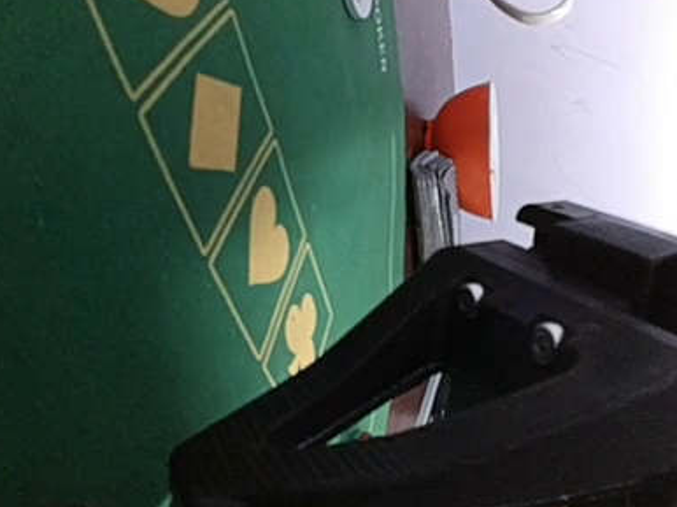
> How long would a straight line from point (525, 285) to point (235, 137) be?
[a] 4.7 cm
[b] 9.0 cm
b
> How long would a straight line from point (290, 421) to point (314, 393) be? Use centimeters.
0.8 cm.
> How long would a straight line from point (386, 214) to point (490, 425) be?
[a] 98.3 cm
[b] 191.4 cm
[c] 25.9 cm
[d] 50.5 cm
c
